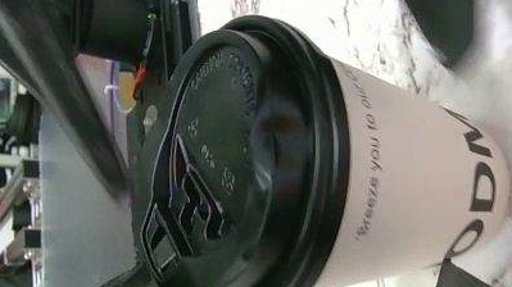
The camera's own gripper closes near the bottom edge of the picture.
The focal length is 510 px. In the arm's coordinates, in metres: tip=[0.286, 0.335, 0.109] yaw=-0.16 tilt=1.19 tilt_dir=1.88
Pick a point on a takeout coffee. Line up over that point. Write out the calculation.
Takeout coffee: pixel (324, 173)
Where the gripper would land: (293, 280)
Offset right in the picture ≈ 0.029 m
Offset up in the picture ≈ 0.026 m
Picture right, in the arm's axes = (cos(yaw), sin(yaw)) = (cos(-0.16), sin(-0.16)) = (0.987, -0.159)
Picture up, in the arm's axes = (-sin(yaw), cos(yaw)) = (0.159, 0.987)
Move = offset right * picture right + offset up * picture up = 0.029 * (0.987, -0.159) + 0.026 * (0.159, 0.987) = (0.033, 0.021) m
Goal = tip + move = (0.286, 0.335) + (0.033, 0.021) = (0.319, 0.356) m
Distance to move = sqrt(0.033^2 + 0.021^2) = 0.039 m
Lined up before moving (within 0.02 m)? 0.039 >= 0.02, so no
